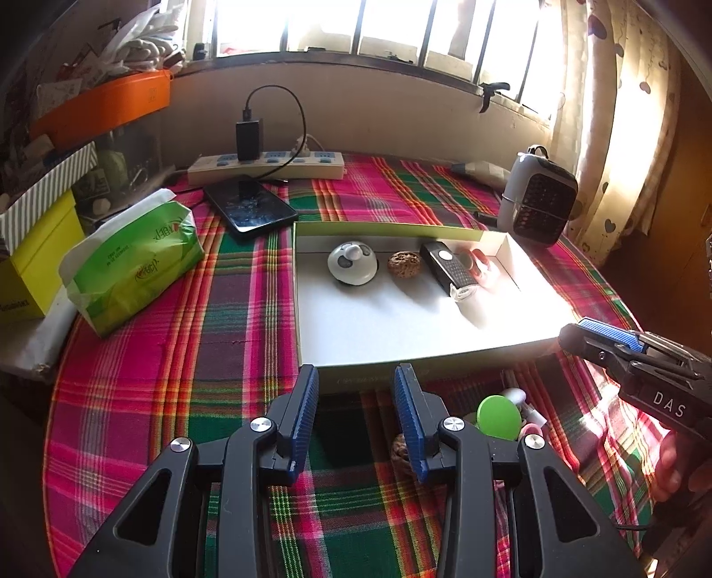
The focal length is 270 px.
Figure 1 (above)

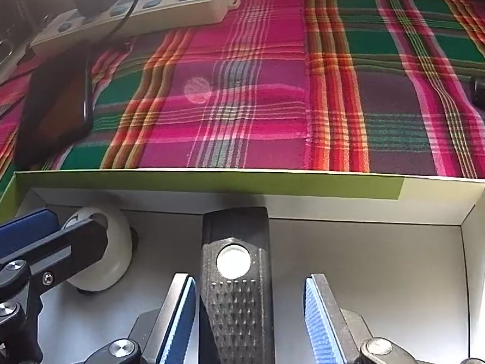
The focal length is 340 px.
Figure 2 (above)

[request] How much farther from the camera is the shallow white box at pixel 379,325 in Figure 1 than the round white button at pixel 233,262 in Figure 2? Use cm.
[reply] 8.7
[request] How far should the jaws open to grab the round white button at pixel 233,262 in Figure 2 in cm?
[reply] 1.3
